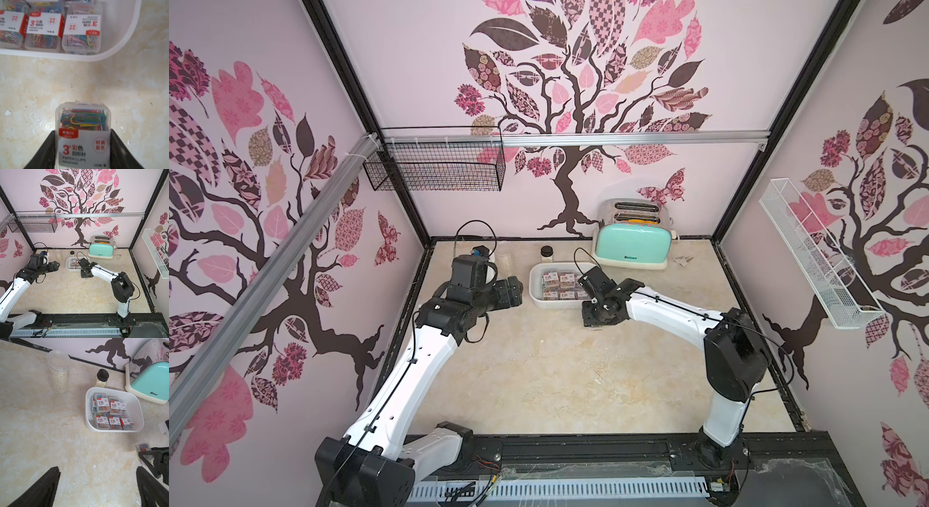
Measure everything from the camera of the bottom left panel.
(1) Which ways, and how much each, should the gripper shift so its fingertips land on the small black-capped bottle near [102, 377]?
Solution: Right by 1.0 in, up by 2.4 in and forward by 11.6 in
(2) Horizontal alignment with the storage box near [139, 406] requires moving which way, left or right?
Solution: Right
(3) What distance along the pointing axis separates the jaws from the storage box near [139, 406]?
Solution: Approximately 12.9 in
